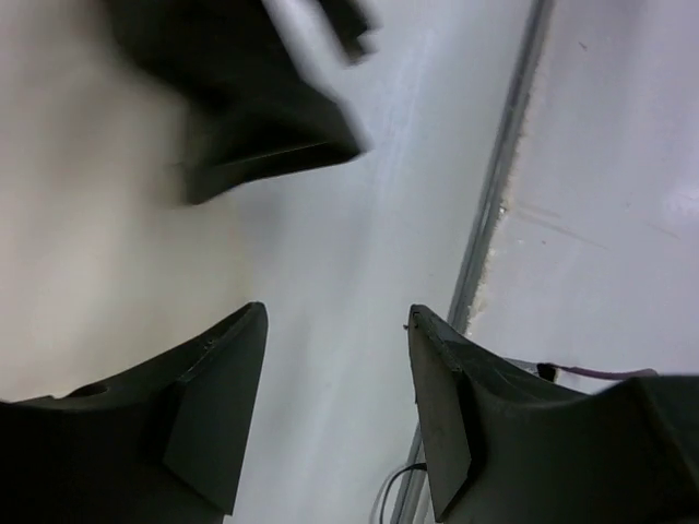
the depth at the pillow @ (89, 241)?
(a) 6.5 in
(b) 10.0 in
=> (b)
Of the two, the spot at (522, 497) and the spot at (632, 21), which one is farther back?
(a) the spot at (522, 497)
(b) the spot at (632, 21)
=> (b)
camera to the spot at (654, 285) longer than camera to the spot at (423, 122)?
(a) No
(b) Yes
=> (b)
